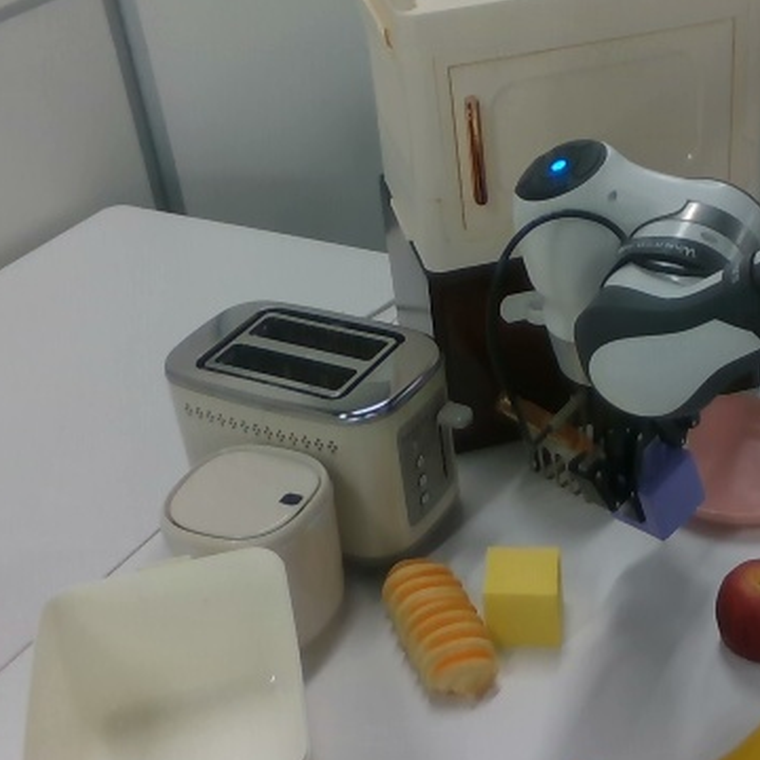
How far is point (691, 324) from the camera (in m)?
0.772
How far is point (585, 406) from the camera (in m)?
1.011
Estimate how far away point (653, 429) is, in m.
1.054
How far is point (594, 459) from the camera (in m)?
1.024
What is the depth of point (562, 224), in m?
0.867
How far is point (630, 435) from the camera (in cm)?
103.3
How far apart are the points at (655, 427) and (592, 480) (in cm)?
7.8
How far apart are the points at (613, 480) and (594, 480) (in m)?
0.058
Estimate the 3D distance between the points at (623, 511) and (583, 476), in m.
0.077
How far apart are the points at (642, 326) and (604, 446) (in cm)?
25.3
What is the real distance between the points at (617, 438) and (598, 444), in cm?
1.7
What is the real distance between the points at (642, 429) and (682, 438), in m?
0.060
